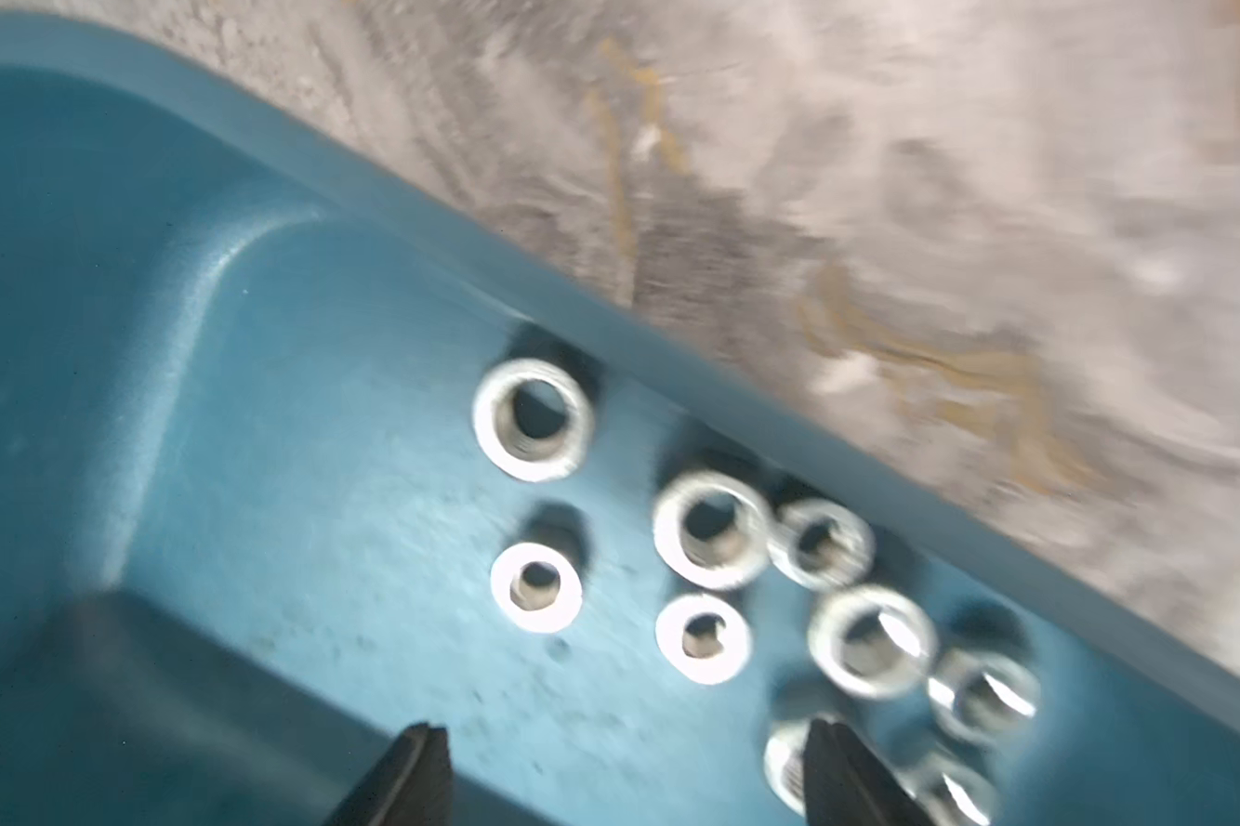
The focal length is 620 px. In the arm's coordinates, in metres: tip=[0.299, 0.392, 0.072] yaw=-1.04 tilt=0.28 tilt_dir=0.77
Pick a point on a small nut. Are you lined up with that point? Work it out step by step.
Small nut: at (820, 544)
Spot straight below the gripper: (652, 583)
Error right in the image ≈ 0.038 m
Error up in the image ≈ 0.011 m
Image right, in the arm's axes = (cos(yaw), sin(yaw)) = (cos(-1.04), sin(-1.04)) = (0.506, -0.862)
Image up, in the arm's axes = (-sin(yaw), cos(yaw)) = (0.862, 0.506)
Move = error right × image right + error up × image up = 0.038 × (0.506, -0.862) + 0.011 × (0.862, 0.506) = (0.029, -0.027) m
New position = tip + move = (0.299, 0.392) + (0.029, -0.027) = (0.328, 0.365) m
Length of the move = √(0.029² + (-0.027)²) = 0.040 m
Lined up (within 0.02 m)? 0.040 ≥ 0.02, so no
